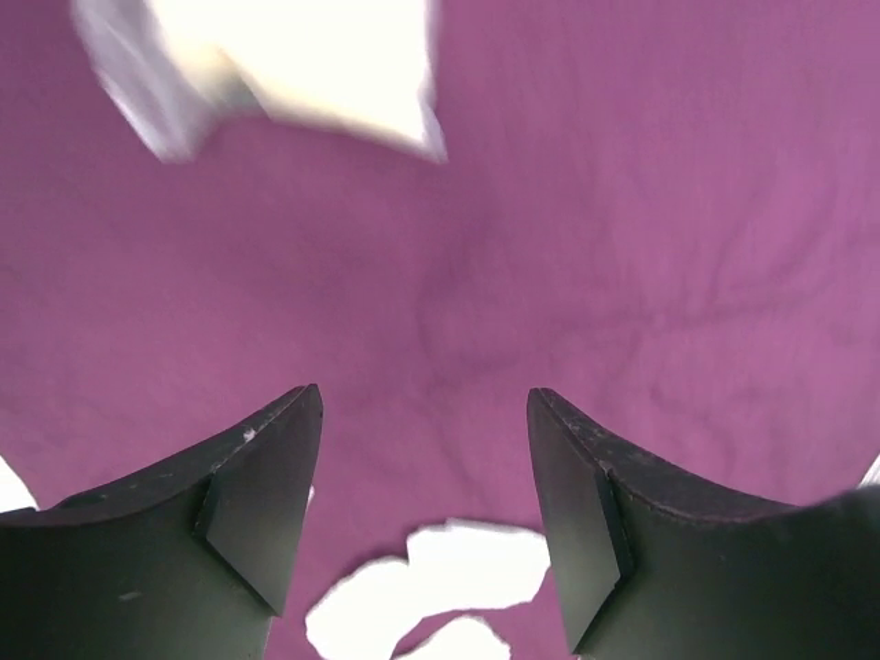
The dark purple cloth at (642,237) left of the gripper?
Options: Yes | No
No
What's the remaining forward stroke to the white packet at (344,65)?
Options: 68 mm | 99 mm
99 mm
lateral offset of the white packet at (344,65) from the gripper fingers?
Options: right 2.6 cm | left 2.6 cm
left 2.6 cm
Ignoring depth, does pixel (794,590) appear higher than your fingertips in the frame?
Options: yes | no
no
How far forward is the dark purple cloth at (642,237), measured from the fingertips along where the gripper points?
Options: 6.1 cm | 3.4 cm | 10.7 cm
10.7 cm
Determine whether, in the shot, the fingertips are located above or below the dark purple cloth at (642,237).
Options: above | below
below
